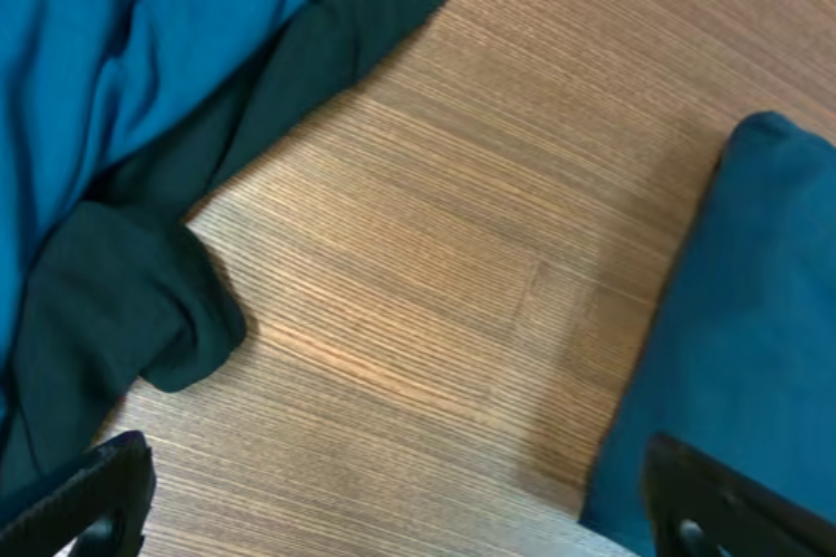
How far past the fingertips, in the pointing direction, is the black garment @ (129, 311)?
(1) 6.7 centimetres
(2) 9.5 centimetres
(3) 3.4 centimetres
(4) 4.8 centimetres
(2)
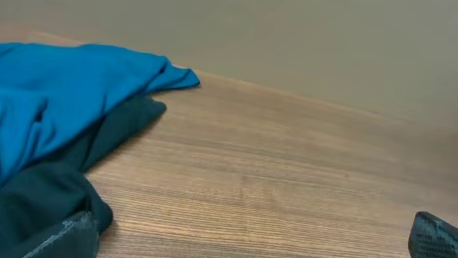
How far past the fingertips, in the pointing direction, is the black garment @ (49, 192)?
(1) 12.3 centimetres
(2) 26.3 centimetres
(1)
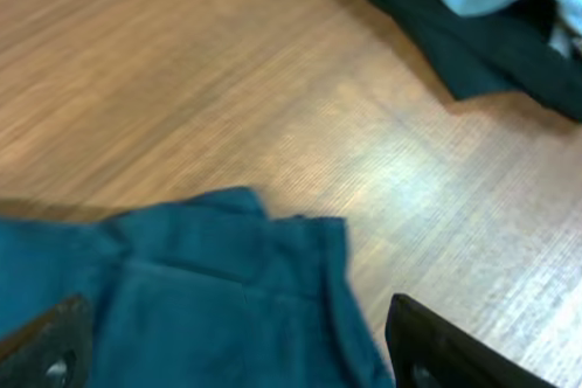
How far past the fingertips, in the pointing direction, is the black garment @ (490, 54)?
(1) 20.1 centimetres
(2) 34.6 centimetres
(1)
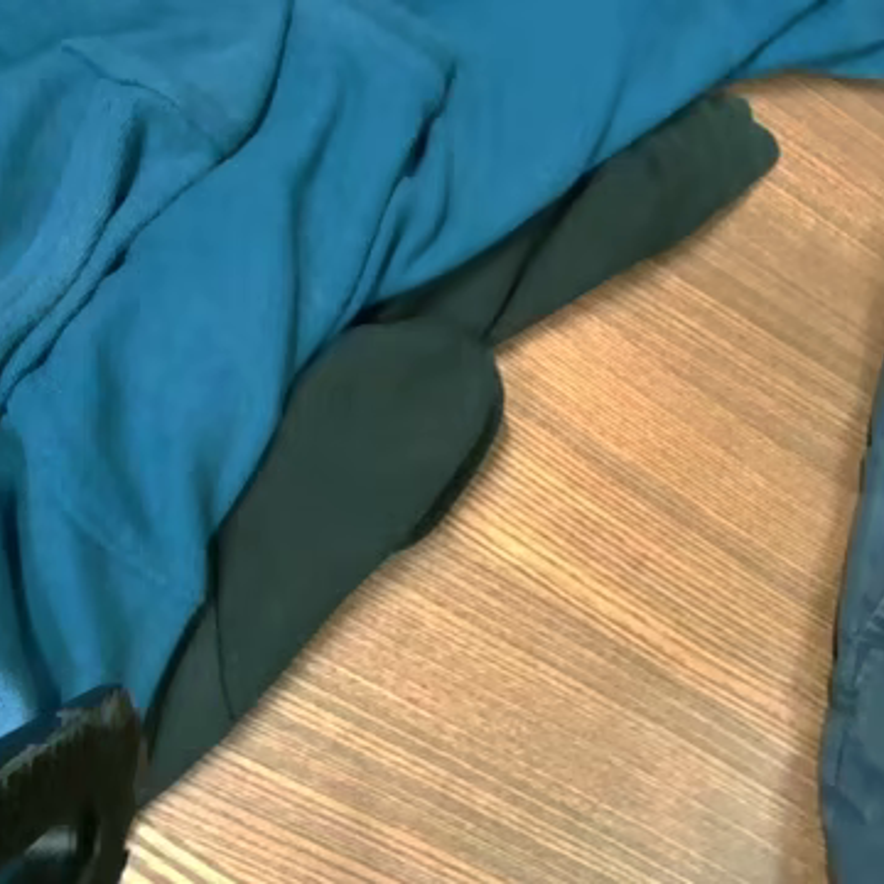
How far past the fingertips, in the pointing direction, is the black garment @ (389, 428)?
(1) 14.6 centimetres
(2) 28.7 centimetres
(1)
